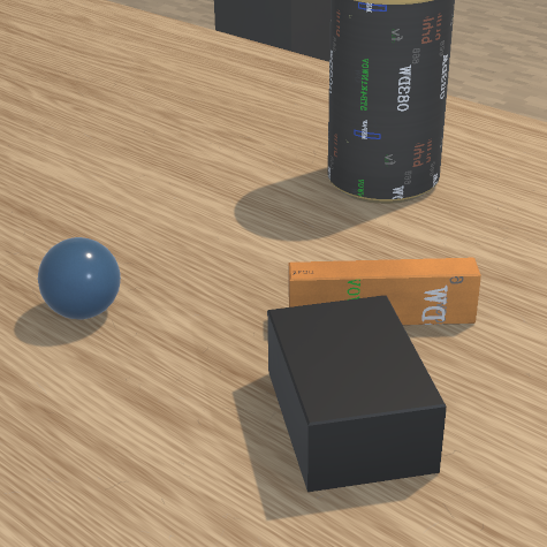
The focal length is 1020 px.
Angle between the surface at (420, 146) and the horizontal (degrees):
90
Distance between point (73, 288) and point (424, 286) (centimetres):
16.3
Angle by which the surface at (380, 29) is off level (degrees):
90
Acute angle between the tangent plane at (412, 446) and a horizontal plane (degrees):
90
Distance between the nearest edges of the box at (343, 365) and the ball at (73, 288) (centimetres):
8.5
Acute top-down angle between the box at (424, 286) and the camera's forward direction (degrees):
89
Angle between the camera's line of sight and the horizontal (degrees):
32
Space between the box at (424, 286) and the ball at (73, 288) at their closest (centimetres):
8.2
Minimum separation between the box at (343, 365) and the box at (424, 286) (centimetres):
2.5
